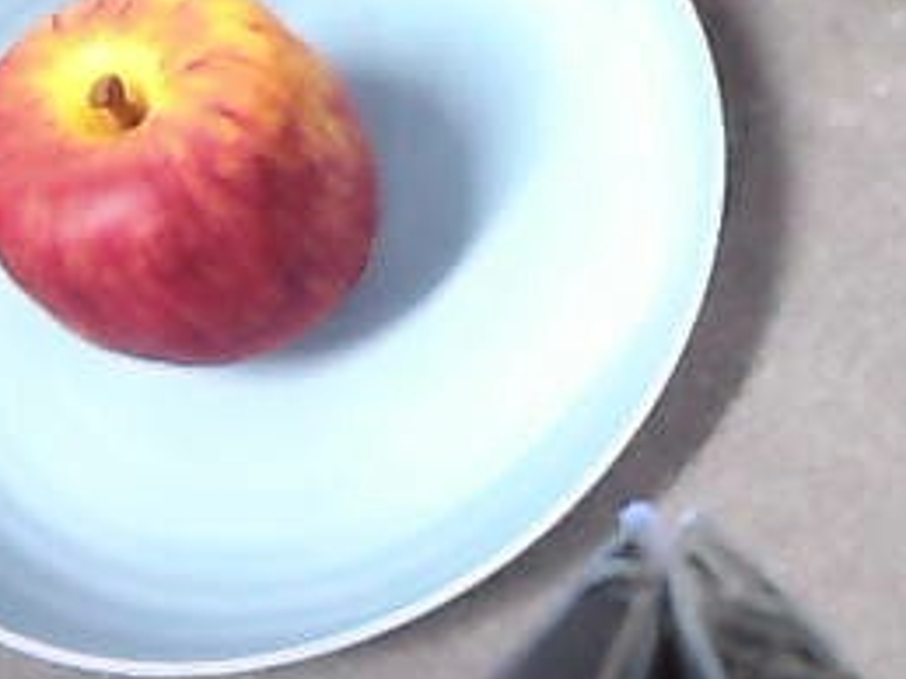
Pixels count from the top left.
Prompt: From one position equally far from both, which of the apple or the blue plate at [99, 509] would only fit entirely in the frame at a wider zoom?
Response: the blue plate

Prompt: Which should you avoid if you want the smaller object, the blue plate at [99, 509] or the apple?
Response: the blue plate

